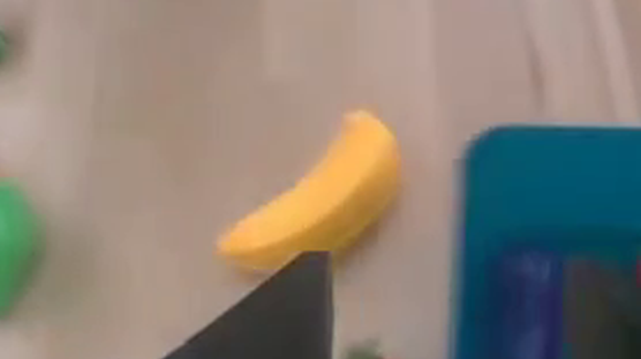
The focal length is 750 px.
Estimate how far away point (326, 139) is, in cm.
37.2
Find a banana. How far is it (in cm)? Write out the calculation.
Position in the image: (323, 210)
Edge pixels: (256, 268), (393, 135)
Apparent span = √((393 − 256)² + (268 − 135)²) = 191 px
Actual span ≈ 8.5 cm
Depth = focal length × actual span / apparent span = 750 × 8.5 / 191 = 33.4 cm
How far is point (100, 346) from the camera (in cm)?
33.9
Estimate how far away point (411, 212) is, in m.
0.347
